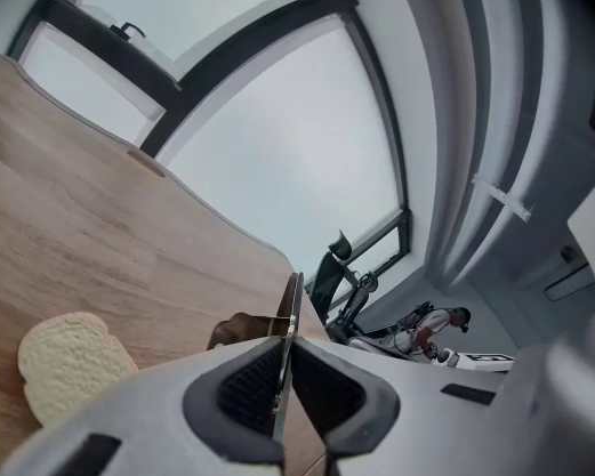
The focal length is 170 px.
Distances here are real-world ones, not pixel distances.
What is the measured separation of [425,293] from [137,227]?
362.3 cm

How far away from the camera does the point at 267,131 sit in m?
0.777

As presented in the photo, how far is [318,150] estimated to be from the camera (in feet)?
3.088

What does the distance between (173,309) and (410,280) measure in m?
3.009

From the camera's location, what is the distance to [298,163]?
3.119 feet

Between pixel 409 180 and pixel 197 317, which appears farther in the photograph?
pixel 409 180

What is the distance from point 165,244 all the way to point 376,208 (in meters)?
1.572

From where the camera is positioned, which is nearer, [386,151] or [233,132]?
[233,132]

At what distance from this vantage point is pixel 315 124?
843 millimetres

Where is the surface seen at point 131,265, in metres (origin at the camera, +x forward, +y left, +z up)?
(0.174, 0.224, -0.033)

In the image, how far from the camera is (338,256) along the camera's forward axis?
1384 mm

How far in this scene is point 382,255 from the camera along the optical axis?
2097 millimetres

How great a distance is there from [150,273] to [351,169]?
3.943 ft

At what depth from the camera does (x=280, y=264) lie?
0.700 m

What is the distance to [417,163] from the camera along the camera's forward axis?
1.046 meters

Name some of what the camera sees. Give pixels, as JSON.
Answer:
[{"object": "blade", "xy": [288, 312]}]

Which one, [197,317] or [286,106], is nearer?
[197,317]

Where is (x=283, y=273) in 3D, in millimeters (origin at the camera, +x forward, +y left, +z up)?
(658, 53, -138)
